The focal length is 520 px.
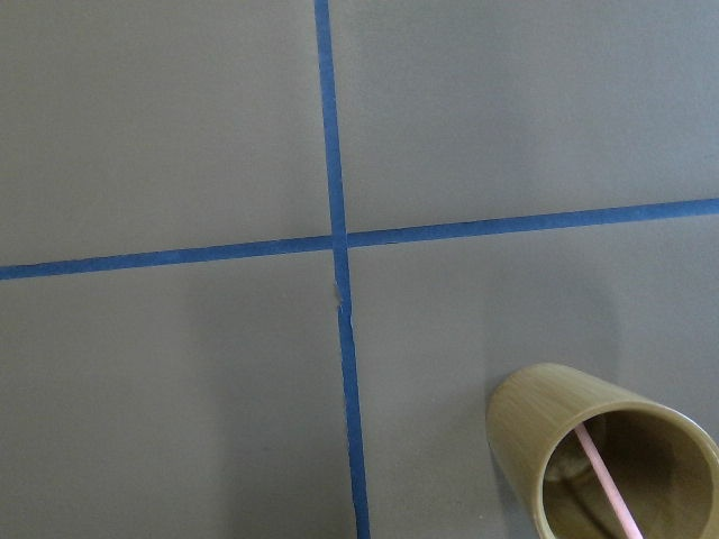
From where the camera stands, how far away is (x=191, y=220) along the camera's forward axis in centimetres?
37.2

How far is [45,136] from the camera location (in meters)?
0.383

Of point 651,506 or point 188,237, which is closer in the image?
point 651,506

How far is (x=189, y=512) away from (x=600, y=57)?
42.4 cm

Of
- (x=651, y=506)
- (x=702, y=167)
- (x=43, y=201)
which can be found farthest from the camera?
(x=43, y=201)

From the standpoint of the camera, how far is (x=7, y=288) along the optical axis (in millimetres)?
381

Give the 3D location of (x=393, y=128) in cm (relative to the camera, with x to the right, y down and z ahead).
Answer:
(2.3, -9.7, 36.3)

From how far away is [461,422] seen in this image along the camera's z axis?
35.1 cm

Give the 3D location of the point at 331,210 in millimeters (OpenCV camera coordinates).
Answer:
(-20, -40, 364)

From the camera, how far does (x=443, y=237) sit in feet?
1.172

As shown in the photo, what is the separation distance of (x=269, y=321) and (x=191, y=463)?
113 millimetres

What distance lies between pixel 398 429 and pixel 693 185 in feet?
0.841

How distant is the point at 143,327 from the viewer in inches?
14.63

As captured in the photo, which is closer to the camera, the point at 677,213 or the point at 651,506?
the point at 651,506

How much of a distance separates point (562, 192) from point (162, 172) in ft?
0.923

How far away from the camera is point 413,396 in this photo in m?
0.354

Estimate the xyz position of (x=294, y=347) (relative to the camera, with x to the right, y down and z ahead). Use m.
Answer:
(-0.046, 0.056, 0.362)

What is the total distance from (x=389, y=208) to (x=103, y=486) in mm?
283

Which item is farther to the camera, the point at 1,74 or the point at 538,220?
the point at 1,74

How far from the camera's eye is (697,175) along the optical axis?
345 mm

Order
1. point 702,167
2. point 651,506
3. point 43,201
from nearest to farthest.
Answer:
point 651,506
point 702,167
point 43,201

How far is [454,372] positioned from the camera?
352mm

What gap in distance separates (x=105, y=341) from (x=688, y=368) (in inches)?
15.75
